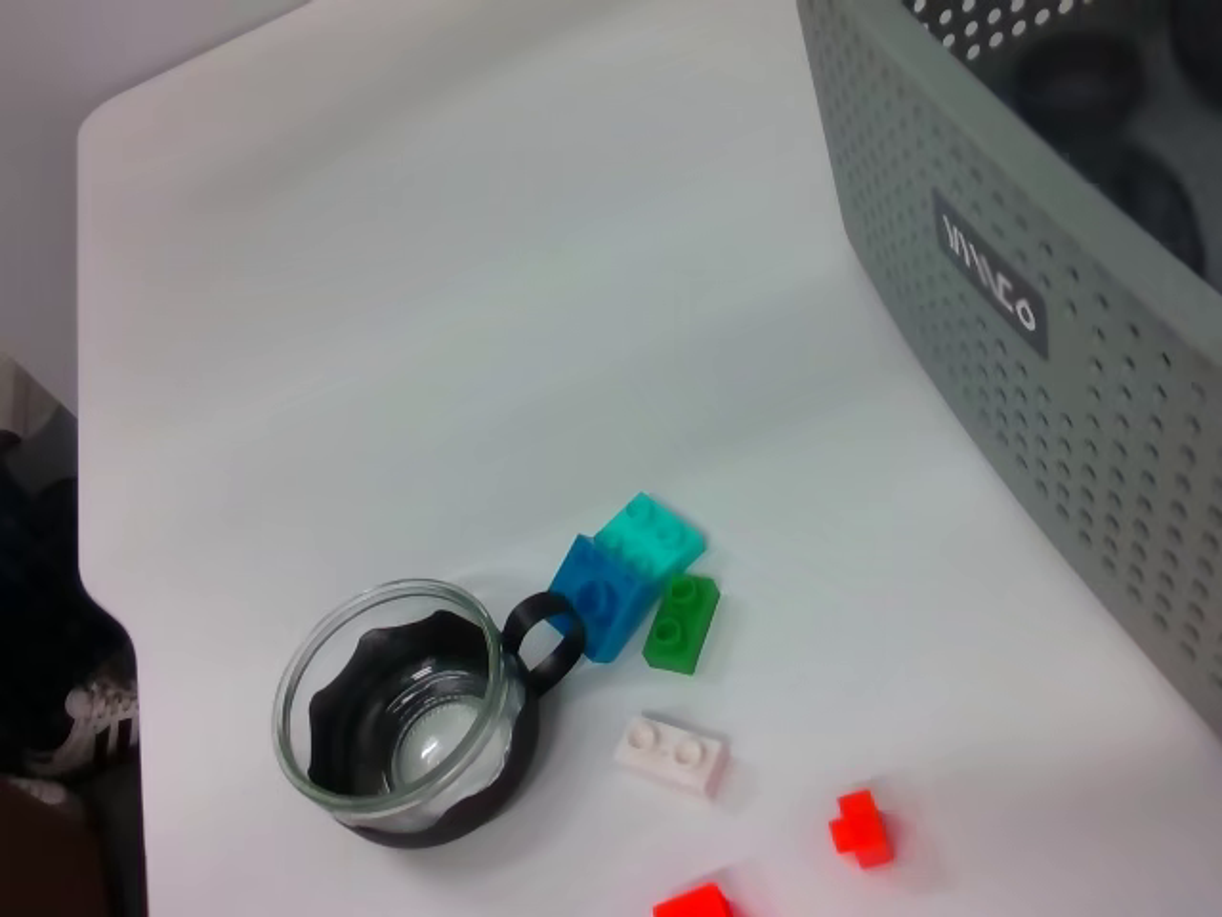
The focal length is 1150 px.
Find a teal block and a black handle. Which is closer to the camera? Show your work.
Teal block: at (646, 535), depth ≈ 39.9 cm
Black handle: at (545, 606), depth ≈ 36.2 cm
Compare the depths: 36.2 < 39.9
Answer: black handle
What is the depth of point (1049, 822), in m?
0.31
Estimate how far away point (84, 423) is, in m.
0.55
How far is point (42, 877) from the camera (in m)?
1.23
